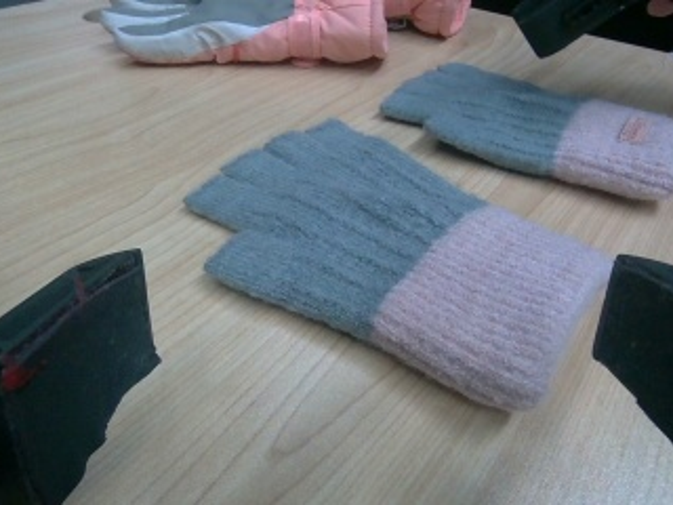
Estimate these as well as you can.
**Question:** Length of the straight line joining the surface at (93, 318) and the surface at (184, 396) in m? Answer in JSON.
**Answer:** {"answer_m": 0.071}

**Question:** Length of the straight line joining the surface at (26, 396) and the surface at (192, 354) in m? Answer in JSON.
**Answer:** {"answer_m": 0.089}

**Question:** Length of the straight line joining the surface at (51, 344) and the surface at (249, 104) in m? Answer in JSON.
**Answer:** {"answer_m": 0.241}

**Question:** How far away does the surface at (257, 83) sit from the point where this was shot in m? Answer in JSON.
**Answer:** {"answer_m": 0.302}

**Question:** What depth does the camera see the surface at (192, 354) at in m? Answer in JSON.
**Answer:** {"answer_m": 0.146}

**Question:** For this image, determine the depth of the surface at (26, 396). Report lengths in m. Answer in JSON.
**Answer:** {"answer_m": 0.058}

**Question:** What's the distance to the surface at (184, 396) from the camera position in m? Answer in JSON.
**Answer:** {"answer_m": 0.135}

**Question:** Check whether the distance from the camera to the surface at (249, 104) is below 0.13 meters. Answer in JSON.
**Answer:** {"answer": false}

